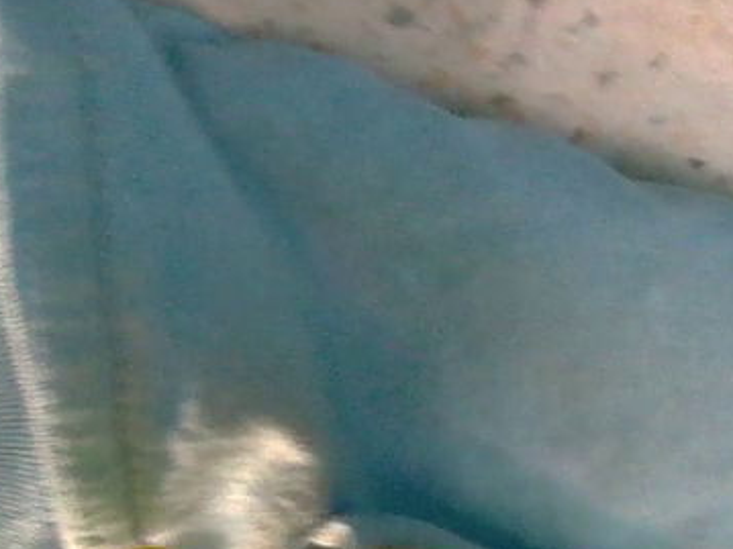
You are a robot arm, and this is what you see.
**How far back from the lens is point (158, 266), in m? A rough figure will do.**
0.10 meters

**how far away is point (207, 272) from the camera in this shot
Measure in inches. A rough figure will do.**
4 inches

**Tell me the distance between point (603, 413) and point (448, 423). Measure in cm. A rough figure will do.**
2 centimeters

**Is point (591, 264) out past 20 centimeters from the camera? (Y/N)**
N

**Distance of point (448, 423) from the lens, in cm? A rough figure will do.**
11 centimeters

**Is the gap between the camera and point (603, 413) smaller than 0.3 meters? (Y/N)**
Y

